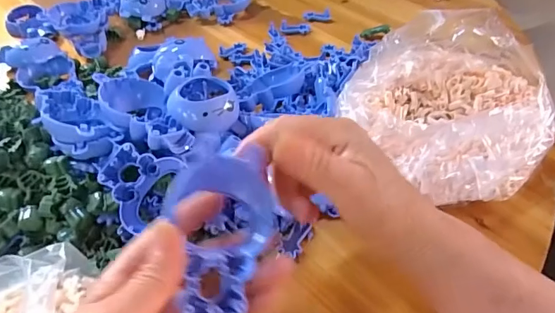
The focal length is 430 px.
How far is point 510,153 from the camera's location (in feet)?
1.15

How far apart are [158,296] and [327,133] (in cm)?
12.3

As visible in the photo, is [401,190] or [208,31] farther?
[208,31]

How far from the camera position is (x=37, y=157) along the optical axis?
381mm

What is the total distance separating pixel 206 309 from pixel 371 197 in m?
0.10

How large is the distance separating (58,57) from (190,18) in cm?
18.6

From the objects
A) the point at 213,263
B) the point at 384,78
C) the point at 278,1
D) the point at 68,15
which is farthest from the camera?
the point at 278,1

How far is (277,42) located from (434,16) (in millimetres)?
210

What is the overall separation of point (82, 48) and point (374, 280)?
0.45m

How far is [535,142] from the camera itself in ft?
1.19

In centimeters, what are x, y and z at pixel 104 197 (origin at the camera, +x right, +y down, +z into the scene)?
(-13.6, 3.2, 35.1)

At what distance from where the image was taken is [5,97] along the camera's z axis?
1.635ft

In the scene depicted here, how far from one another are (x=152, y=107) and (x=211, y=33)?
221 millimetres

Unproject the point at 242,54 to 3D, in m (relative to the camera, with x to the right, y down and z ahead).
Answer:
(-0.044, -0.131, 0.554)

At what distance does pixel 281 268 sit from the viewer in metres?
0.34

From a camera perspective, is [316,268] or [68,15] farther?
[68,15]

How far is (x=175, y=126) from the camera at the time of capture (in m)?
0.37

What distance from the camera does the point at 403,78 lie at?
0.46 m

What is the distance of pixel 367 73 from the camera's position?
406mm

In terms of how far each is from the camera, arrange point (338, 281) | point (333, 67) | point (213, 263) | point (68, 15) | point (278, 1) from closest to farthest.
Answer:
1. point (213, 263)
2. point (338, 281)
3. point (333, 67)
4. point (68, 15)
5. point (278, 1)

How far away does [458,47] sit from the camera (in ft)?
1.43

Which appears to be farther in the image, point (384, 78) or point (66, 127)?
point (384, 78)

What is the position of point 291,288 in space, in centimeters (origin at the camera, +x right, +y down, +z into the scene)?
(1.1, 9.8, 33.0)
